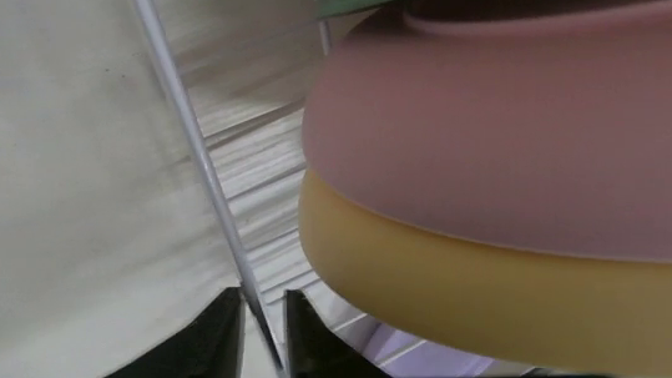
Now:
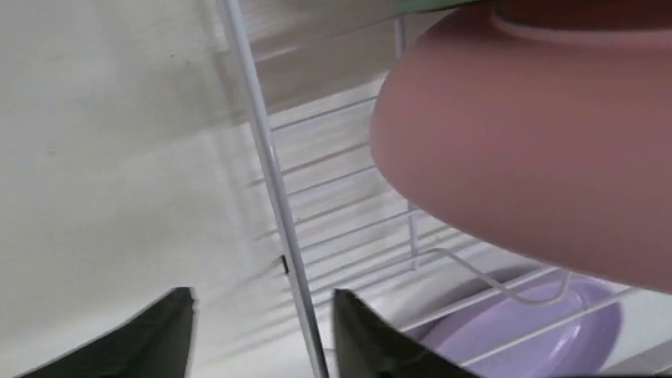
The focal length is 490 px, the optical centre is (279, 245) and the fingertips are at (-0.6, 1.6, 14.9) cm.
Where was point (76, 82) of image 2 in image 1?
[10, 102]
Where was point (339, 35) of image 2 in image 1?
[269, 39]
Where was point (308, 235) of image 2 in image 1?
[252, 237]
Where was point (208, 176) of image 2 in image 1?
[152, 187]
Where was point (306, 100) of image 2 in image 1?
[240, 105]
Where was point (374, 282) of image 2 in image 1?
[312, 283]
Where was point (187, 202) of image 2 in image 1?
[134, 214]
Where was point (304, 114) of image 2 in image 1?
[239, 118]
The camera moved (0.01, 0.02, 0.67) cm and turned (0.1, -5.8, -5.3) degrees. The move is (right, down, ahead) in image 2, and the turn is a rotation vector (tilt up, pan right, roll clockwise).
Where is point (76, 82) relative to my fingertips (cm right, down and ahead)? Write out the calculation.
In image 1: (10, 102)
Lens distortion: small
With the camera's turn undone = (10, 102) rotated by (-0.1, 5.8, 5.3) degrees = (85, 89)
Shift in x = 85 - 76 = 9 px, too small to triangulate
Estimated depth ≈ 18.0 cm
Right of the camera = (x - centre x) * depth / focal length = (76 - 279) * 18.0 / 490 = -7.5 cm
Down from the camera = (y - centre y) * depth / focal length = (82 - 245) * 18.0 / 490 = -6.0 cm
From the fingertips = (right, down, depth) - fingertips = (-7.5, -6.0, 18.0) - (-0.6, 1.6, 14.9) = (-6.9, -7.6, 3.1) cm
Between the fingers? no
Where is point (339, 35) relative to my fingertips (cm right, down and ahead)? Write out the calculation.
In image 1: (269, 39)
Lens distortion: small
With the camera's turn undone = (269, 39) rotated by (-0.1, 5.8, 5.3) degrees = (338, 41)
Shift in y = 41 - 35 = 6 px, too small to triangulate
Estimated depth ≈ 20.1 cm
Right of the camera = (x - centre x) * depth / focal length = (339 - 279) * 20.1 / 490 = 2.5 cm
Down from the camera = (y - centre y) * depth / focal length = (35 - 245) * 20.1 / 490 = -8.6 cm
From the fingertips = (right, down, depth) - fingertips = (2.5, -8.6, 20.1) - (-0.6, 1.6, 14.9) = (3.1, -10.2, 5.2) cm
Between the fingers? no
